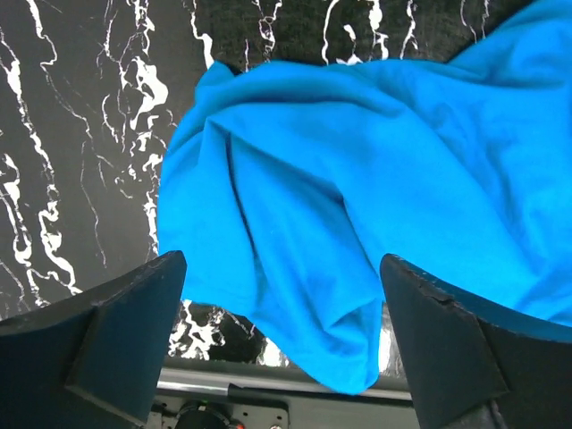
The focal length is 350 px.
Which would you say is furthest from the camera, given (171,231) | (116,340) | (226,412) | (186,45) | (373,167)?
(226,412)

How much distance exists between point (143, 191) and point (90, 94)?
93mm

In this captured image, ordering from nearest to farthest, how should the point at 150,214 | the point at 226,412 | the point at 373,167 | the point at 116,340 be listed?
the point at 116,340 < the point at 373,167 < the point at 150,214 < the point at 226,412

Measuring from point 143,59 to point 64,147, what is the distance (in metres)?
0.12

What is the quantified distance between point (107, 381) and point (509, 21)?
29.6cm

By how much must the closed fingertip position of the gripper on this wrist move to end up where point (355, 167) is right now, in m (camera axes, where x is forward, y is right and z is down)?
(0.089, 0.048, -0.054)

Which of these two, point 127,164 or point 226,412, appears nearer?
point 127,164

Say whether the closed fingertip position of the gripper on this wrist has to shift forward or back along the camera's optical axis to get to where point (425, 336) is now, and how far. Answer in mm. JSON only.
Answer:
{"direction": "back", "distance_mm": 47}

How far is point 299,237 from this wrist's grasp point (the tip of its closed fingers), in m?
0.12

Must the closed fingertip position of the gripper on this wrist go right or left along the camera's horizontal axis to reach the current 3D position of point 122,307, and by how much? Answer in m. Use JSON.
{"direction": "left", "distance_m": 0.042}

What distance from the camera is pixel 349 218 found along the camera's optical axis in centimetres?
26.4

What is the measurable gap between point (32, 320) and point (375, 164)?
21.1cm

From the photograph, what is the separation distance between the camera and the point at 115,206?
33.4cm

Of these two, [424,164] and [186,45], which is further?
[186,45]

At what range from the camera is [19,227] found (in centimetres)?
35.9

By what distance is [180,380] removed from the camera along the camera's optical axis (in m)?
0.41

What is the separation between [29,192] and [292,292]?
28.0 centimetres

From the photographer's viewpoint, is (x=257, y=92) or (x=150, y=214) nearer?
(x=257, y=92)

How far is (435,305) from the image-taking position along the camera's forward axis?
0.314 ft

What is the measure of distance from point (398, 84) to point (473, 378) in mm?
215

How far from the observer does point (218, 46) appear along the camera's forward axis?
26.9 centimetres

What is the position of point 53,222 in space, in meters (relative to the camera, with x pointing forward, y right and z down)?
(0.351, -0.239, 0.005)

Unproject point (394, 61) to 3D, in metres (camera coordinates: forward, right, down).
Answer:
(0.247, 0.077, -0.112)

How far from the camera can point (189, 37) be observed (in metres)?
0.27

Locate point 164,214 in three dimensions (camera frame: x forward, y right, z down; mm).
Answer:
(293, -103, -2)

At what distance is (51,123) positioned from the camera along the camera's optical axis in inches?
12.26

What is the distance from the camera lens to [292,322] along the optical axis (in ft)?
1.01
